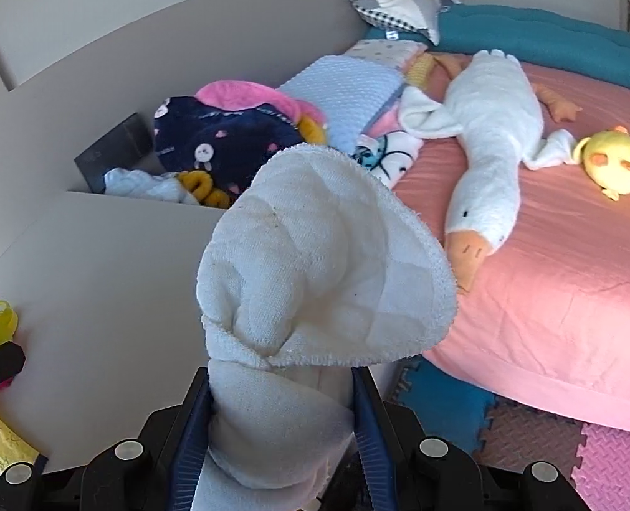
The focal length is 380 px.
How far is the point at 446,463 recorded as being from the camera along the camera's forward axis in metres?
0.069

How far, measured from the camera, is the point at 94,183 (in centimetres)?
62.1

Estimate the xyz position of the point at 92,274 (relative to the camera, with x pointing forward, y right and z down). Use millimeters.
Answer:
(381, -251, 19)

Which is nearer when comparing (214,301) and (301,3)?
(214,301)

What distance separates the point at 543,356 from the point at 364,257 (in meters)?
0.787

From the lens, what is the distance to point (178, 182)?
1.775 ft

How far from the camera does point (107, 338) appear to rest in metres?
0.309

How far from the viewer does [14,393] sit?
274 mm

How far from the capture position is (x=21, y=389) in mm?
277

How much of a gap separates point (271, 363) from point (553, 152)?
0.973 m

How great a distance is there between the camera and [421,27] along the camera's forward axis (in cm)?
139.6

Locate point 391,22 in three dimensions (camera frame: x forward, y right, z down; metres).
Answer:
(1.433, 0.354, -1.023)

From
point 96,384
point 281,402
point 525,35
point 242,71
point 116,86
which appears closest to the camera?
point 281,402

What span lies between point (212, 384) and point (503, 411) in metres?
1.008

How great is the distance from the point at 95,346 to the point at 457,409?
2.959ft

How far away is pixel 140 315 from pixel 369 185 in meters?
0.288

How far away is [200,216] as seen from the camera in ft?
1.349

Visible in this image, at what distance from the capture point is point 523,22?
128.0cm

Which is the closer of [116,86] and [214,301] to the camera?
[214,301]

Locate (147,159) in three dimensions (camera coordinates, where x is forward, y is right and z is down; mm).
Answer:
(721, -342, -205)

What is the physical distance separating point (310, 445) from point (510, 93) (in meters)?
0.990

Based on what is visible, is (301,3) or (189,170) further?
(301,3)

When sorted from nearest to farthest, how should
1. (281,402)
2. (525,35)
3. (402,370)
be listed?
(281,402) → (402,370) → (525,35)
